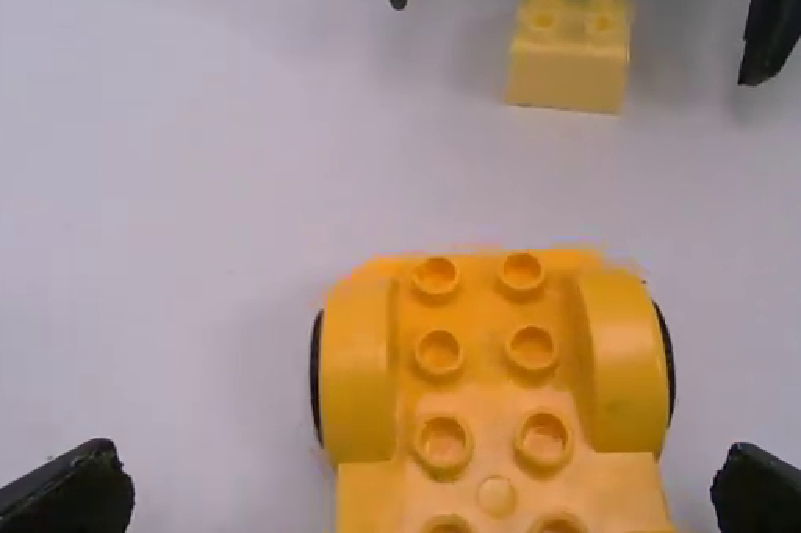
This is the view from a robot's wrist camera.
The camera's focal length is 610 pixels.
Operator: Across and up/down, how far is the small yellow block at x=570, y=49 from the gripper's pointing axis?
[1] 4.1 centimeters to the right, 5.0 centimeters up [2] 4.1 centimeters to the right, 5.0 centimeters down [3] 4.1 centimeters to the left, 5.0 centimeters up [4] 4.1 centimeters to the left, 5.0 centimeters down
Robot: 1
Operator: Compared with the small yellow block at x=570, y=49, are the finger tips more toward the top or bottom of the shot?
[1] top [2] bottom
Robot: 2
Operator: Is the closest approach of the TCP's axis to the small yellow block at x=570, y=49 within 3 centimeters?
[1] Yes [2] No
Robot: 2
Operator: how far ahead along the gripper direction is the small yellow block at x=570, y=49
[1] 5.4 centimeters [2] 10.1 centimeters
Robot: 2
